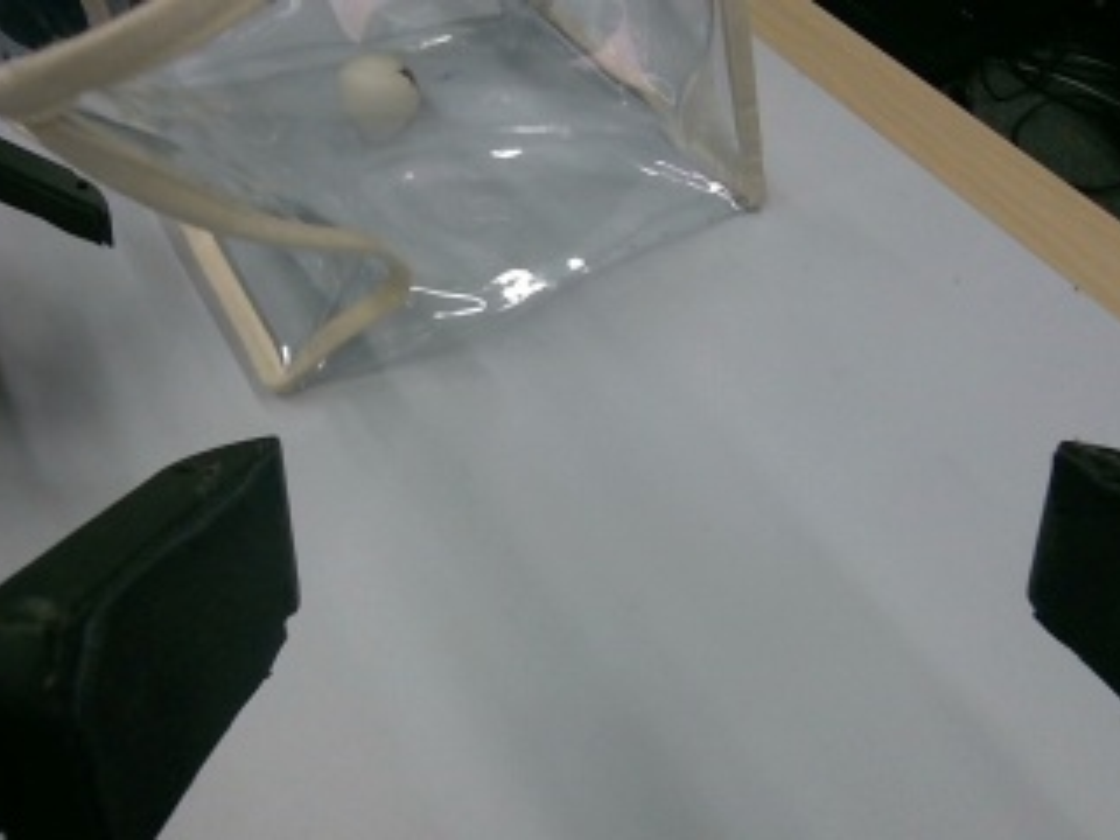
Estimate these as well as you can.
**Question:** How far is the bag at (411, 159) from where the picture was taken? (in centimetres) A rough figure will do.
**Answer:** 38cm

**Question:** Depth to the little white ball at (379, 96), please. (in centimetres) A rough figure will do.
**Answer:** 40cm

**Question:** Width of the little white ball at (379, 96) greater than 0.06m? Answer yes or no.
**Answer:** no

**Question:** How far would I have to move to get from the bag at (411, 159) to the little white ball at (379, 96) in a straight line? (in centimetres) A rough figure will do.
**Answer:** 5cm

